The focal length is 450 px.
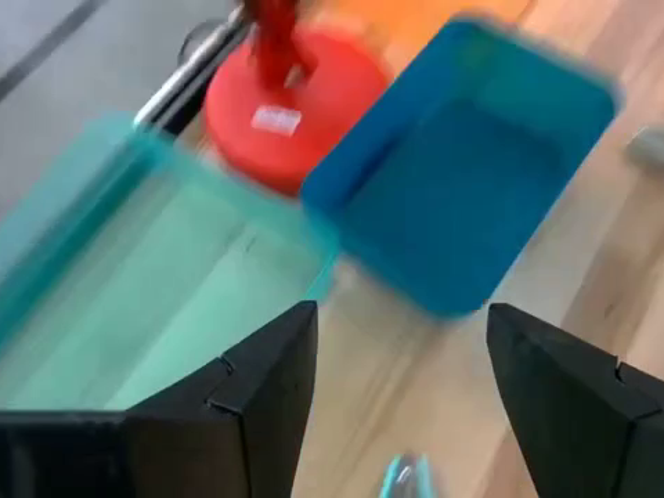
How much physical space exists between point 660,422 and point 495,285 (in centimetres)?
20.4

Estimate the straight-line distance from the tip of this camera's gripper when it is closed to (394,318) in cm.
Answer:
19.7

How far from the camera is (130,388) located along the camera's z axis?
1.004 feet

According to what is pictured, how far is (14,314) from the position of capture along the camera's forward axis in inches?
12.58

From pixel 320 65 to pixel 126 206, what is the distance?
18.3cm

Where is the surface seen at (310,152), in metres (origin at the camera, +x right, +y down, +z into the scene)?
(-0.015, -0.069, 0.323)

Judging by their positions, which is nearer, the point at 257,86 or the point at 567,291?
the point at 567,291

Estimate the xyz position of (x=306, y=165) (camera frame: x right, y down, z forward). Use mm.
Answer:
(-18, -59, 320)

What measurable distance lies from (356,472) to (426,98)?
265mm

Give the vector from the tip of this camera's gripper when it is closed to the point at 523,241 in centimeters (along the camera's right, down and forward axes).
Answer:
(10.3, -2.5, 16.6)

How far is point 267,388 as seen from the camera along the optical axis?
69 millimetres

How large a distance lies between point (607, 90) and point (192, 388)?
30.6cm

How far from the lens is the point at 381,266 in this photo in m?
0.261

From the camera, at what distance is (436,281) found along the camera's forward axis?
30.6 centimetres

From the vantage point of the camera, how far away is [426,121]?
13.77 inches

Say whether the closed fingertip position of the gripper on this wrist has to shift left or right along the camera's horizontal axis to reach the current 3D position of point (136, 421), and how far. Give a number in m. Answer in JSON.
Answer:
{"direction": "left", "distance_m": 0.034}

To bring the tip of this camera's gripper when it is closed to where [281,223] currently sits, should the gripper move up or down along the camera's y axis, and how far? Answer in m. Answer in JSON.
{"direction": "up", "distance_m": 0.037}

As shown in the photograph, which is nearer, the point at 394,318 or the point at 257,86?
the point at 394,318

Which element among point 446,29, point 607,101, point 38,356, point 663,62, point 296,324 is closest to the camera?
point 296,324

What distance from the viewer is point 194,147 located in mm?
365

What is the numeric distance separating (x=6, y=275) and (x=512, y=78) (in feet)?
1.209

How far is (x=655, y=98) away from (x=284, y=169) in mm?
297

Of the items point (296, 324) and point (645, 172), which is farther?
point (645, 172)

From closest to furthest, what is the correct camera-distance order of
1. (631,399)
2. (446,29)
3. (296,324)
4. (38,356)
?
(631,399) → (296,324) → (446,29) → (38,356)

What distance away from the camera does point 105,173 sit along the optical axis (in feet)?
1.078

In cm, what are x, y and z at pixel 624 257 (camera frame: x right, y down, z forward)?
(20.4, 0.6, 29.7)

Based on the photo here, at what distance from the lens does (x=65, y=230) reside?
32.4 cm
